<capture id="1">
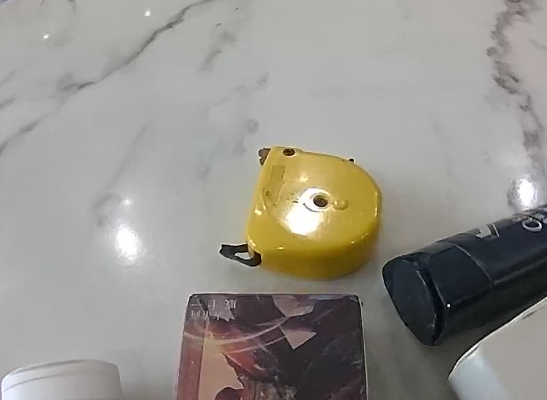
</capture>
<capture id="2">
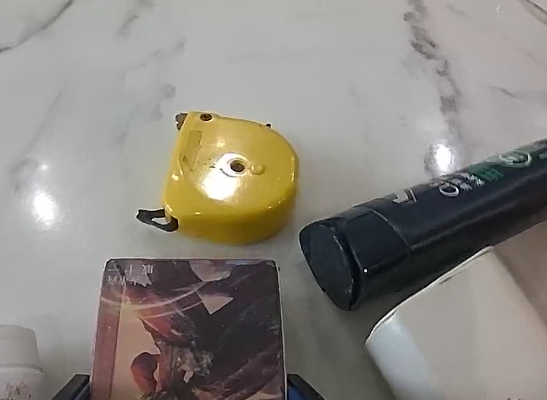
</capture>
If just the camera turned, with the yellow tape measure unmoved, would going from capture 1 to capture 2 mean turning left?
no
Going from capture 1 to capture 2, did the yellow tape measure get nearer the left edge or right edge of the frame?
left edge
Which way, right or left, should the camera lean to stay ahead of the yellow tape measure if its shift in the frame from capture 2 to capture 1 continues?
right
